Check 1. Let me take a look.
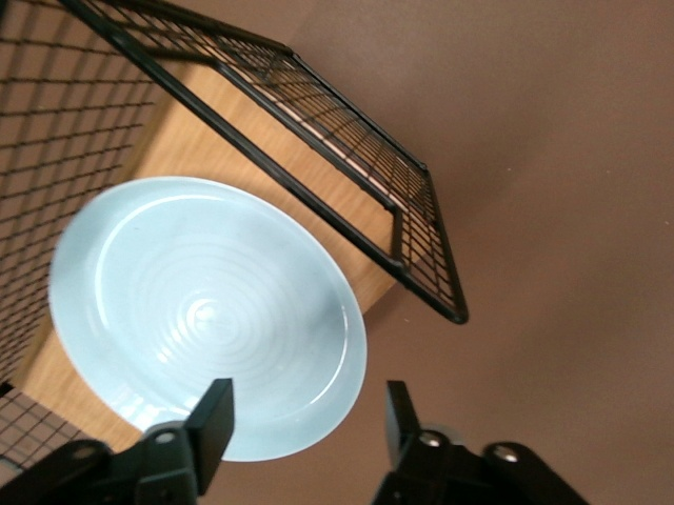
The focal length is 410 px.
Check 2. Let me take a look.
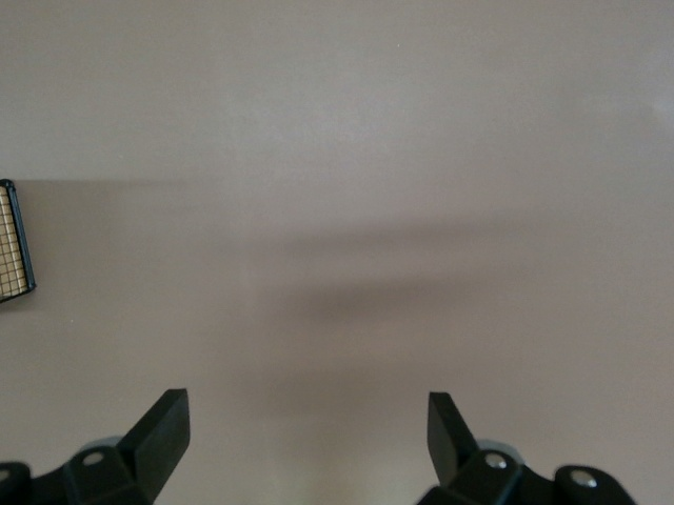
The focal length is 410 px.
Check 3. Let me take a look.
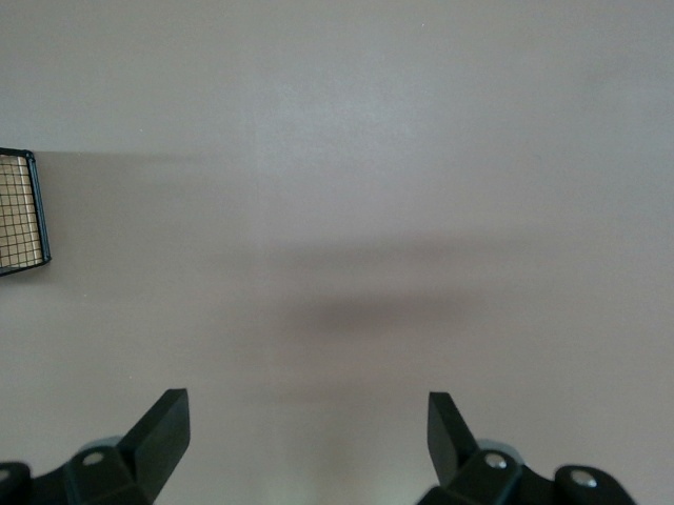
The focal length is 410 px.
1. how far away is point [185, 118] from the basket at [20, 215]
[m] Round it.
0.26
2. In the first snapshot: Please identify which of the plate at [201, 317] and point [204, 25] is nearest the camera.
point [204, 25]
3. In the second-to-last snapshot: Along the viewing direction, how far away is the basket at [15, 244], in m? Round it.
0.56
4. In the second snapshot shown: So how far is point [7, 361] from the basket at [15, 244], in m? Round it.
0.19
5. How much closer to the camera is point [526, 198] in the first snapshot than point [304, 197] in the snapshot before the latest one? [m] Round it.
0.20
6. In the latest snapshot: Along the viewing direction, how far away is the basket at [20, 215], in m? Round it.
0.54
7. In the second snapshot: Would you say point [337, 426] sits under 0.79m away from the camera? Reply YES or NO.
YES
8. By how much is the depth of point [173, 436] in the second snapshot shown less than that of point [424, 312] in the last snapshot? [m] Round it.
0.44
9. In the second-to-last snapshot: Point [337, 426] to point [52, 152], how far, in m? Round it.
0.56
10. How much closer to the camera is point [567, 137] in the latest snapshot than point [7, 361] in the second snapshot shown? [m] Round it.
0.08
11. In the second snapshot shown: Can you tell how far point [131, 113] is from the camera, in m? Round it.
0.53
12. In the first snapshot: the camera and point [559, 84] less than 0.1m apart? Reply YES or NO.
NO
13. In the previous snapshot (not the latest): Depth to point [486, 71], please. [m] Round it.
0.51
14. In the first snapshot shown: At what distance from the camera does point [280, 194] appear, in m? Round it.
0.22
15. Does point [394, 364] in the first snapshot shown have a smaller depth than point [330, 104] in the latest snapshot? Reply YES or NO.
YES
